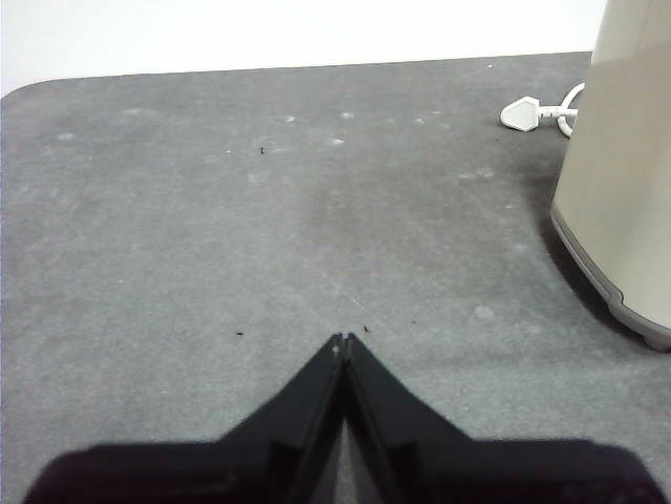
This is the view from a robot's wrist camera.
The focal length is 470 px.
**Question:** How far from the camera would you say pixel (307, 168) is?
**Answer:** roughly 43.3 cm

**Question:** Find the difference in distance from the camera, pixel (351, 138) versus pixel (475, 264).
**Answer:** roughly 16.6 cm

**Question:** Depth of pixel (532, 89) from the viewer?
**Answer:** roughly 58.5 cm

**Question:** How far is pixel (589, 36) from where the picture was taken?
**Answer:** roughly 70.9 cm

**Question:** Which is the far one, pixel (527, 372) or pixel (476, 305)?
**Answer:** pixel (476, 305)

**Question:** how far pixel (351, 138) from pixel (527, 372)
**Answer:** roughly 31.0 cm

